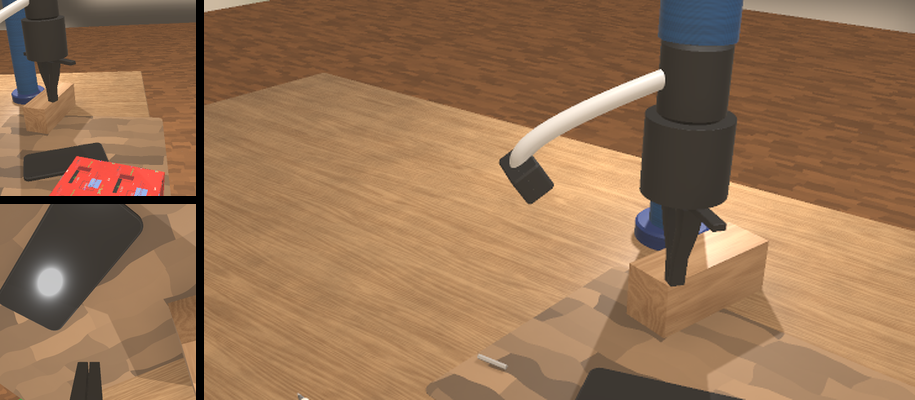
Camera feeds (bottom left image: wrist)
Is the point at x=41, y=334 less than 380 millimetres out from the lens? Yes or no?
yes

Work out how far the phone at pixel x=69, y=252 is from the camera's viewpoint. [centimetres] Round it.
21 centimetres

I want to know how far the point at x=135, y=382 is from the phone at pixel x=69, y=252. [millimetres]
201 millimetres

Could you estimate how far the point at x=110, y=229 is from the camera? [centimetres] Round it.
20 centimetres

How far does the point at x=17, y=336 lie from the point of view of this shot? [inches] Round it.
11 inches

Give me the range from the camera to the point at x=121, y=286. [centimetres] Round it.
24 centimetres

